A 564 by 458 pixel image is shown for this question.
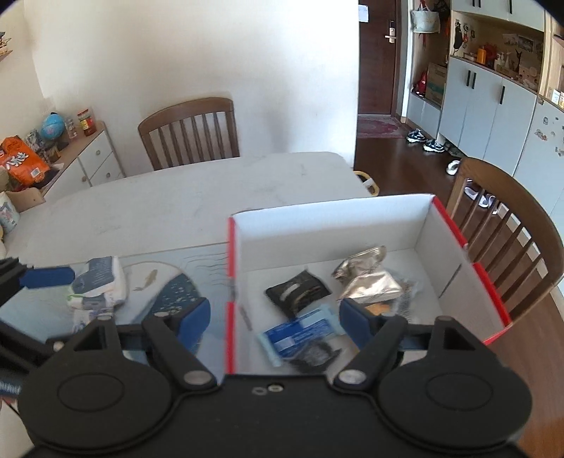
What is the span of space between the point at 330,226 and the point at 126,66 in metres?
1.21

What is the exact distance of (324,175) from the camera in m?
0.55

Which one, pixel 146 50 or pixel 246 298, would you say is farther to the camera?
pixel 146 50

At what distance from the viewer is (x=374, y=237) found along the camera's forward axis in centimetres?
36.2

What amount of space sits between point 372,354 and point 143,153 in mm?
1452

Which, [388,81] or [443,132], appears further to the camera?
[388,81]

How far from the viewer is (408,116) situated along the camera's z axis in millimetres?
2494

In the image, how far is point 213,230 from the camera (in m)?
0.46

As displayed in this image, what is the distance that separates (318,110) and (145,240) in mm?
1055

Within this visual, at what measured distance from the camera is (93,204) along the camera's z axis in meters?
0.57

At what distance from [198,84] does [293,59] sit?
444mm

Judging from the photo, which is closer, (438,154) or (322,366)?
(322,366)

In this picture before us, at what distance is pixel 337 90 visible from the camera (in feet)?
3.57

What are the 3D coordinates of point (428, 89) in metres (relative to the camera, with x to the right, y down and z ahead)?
(1.510, -1.509, 1.974)

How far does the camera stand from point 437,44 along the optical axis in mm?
1668

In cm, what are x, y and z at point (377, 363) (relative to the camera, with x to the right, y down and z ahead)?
(2.7, 3.3, 6.2)

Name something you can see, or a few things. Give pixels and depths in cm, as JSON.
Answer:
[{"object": "blue packet", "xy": [300, 334], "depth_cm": 29.7}, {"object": "box", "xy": [347, 235], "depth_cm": 35.4}, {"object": "black packet", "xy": [298, 294], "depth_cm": 31.8}, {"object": "silver foil pouch", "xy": [366, 278], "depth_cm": 30.9}]

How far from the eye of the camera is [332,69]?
1.01m
